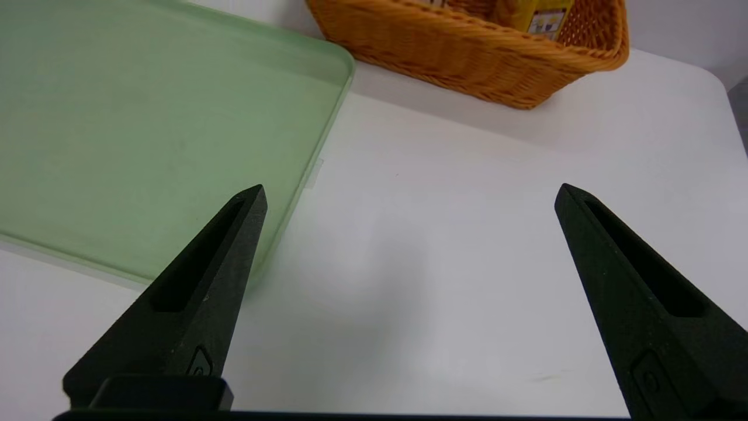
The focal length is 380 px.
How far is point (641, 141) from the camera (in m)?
0.375
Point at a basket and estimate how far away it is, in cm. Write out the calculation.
Location: (492, 62)
Endpoints: (353, 54), (627, 54)
Span in the image = 627 - 353 = 274 px
Physical span: about 23.7 cm
Distance from the camera = focal length * physical span / span in the image = 380 * 23.7 / 274 = 32.9 cm
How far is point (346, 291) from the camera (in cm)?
26.0
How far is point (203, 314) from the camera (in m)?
0.075
